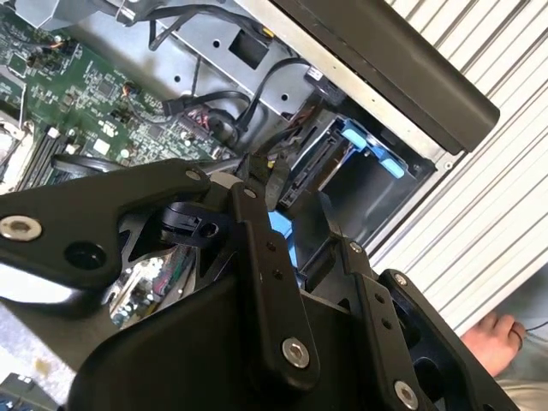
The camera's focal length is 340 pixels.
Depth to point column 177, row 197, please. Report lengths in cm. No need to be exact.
The camera is 10 cm from point column 177, row 197.

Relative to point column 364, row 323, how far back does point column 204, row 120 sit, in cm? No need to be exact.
Just about 25 cm.

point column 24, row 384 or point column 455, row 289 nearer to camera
Point column 24, row 384.

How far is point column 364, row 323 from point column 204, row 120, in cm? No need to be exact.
The distance is about 28 cm.

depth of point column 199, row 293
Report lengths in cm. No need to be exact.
Roughly 8 cm from the viewpoint.

